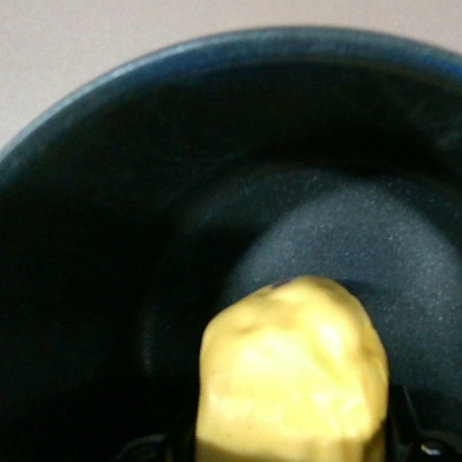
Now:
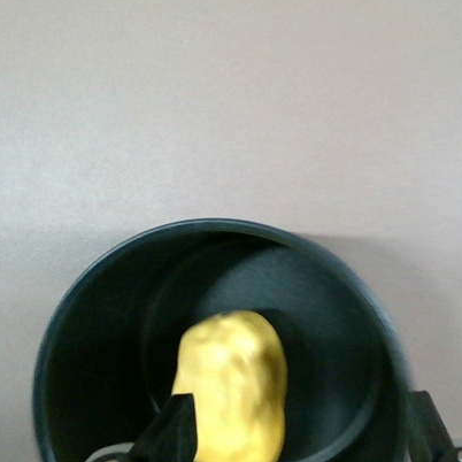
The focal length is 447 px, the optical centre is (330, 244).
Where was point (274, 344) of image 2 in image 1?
[372, 334]
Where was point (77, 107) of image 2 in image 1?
out of view
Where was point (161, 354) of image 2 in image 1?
[176, 344]
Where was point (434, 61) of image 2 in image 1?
out of view
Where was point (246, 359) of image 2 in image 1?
[330, 361]
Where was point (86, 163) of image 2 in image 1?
[85, 42]
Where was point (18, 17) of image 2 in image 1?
out of view
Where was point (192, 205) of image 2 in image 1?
hidden
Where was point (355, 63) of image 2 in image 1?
out of view
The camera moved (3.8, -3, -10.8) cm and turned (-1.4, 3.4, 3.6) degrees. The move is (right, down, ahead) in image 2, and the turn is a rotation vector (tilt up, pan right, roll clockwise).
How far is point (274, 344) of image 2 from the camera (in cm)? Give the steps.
Same point in image 1: (372, 334)
Lens distortion: small
Corrected for the turn = (372, 334) rotated by (1.4, -3.4, -3.6) degrees = (350, 320)
Shift in x = 350 - 274 = 76 px
Pixels from centre = 350 - 330 = 20 px
Depth = (focal length · move right - pixels from centre · move ahead) / shift = (447 · 3.8 - 20 · (-10.8)) / 76 = (1698.6 - (-216)) / 76 = 1914.6 / 76 = 25.2 cm
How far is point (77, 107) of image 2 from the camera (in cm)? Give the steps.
Same point in image 1: out of view, so can't triangulate
Depth by eye ≈ 28.3 cm
